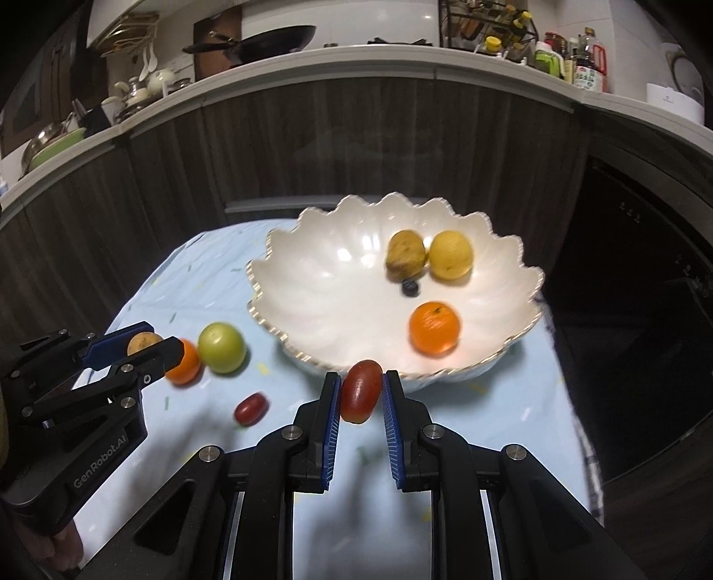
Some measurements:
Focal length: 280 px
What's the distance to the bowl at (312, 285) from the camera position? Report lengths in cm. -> The depth of the bowl at (312, 285) is 30.7 centimeters.
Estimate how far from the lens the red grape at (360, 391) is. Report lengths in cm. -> The depth of the red grape at (360, 391) is 11.0 centimeters.
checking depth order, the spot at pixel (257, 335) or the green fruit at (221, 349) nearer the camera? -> Between the spot at pixel (257, 335) and the green fruit at (221, 349), the one more in the foreground is the green fruit at (221, 349).
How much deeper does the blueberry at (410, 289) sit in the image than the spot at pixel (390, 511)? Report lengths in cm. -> Depth-wise, the blueberry at (410, 289) exceeds the spot at pixel (390, 511) by 13.9 centimeters.
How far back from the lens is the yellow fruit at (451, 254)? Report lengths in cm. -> From the viewpoint of this photo, the yellow fruit at (451, 254) is 28.0 centimeters away.
